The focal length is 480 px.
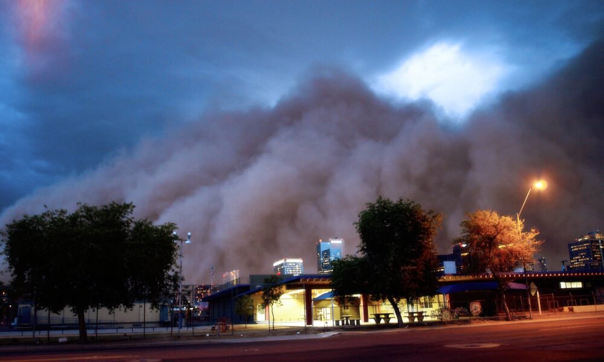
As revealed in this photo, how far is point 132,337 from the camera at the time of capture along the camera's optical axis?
39594 millimetres

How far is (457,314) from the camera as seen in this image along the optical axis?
5147 centimetres

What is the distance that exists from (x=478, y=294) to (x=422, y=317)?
1427cm

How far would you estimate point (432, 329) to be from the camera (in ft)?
127

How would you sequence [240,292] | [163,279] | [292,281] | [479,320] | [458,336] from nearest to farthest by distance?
[458,336]
[163,279]
[479,320]
[292,281]
[240,292]

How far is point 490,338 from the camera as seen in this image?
24500 mm

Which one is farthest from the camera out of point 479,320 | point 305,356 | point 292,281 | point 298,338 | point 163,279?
point 292,281

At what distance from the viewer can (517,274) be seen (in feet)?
189

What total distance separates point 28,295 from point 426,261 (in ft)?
113

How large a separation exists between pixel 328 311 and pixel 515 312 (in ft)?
85.9

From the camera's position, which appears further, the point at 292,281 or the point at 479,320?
the point at 292,281

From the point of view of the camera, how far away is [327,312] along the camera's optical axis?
69438 mm

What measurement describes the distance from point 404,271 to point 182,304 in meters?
25.3

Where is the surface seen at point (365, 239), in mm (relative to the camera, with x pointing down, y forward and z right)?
(5776, 47094, 6250)

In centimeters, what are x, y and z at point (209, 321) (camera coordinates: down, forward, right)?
(2192, 7494, -1447)

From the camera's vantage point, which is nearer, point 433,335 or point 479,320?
point 433,335

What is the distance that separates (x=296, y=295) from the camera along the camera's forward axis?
7288 centimetres

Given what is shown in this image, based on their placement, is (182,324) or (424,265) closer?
(424,265)

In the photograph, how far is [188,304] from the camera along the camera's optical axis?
47.6m

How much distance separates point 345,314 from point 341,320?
10722mm

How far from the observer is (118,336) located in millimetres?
41969

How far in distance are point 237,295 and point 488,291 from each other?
112 feet

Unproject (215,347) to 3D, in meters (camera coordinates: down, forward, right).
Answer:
(9.36, 27.02, -4.84)
